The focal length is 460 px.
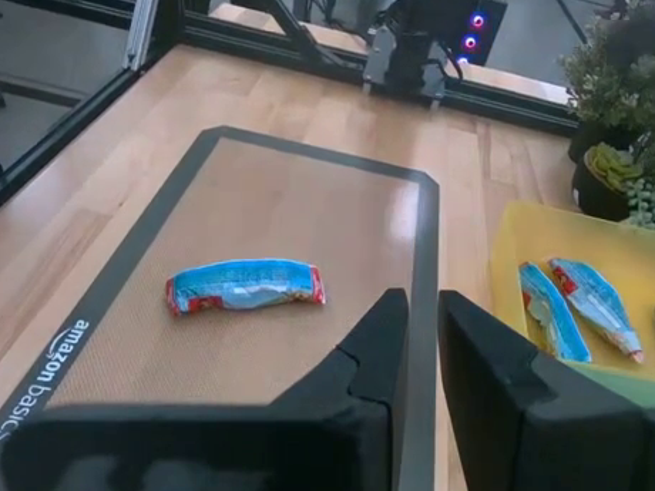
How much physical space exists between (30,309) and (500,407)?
0.405m

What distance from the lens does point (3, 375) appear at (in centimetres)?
34.1

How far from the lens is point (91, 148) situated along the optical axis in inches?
20.73

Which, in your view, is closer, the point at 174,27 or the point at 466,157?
the point at 466,157

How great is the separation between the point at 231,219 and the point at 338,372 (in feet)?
1.382

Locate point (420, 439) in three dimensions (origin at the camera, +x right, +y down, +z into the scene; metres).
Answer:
(0.071, 0.147, 0.342)

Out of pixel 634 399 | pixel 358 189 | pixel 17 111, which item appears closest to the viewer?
pixel 634 399

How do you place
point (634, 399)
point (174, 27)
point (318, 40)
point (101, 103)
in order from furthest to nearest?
point (318, 40) > point (174, 27) > point (101, 103) > point (634, 399)

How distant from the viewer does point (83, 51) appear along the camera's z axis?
2.342 metres

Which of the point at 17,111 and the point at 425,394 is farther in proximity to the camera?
the point at 17,111

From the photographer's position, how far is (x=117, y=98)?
0.609 m

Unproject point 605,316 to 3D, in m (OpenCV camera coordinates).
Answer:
(0.274, 0.070, 0.421)

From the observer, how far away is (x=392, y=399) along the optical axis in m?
0.065

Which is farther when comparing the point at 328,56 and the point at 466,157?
the point at 328,56

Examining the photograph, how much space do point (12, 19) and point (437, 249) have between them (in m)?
2.852

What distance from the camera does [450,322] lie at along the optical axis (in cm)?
9.0

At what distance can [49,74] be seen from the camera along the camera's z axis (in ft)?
7.061

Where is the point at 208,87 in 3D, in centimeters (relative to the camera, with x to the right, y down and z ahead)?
(-16.3, -22.1, 65.3)

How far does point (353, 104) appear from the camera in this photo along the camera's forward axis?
0.680 meters

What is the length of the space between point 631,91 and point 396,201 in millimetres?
325

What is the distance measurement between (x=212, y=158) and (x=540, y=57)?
11.279 ft

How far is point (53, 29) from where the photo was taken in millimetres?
2459

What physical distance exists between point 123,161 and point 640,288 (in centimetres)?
59.1
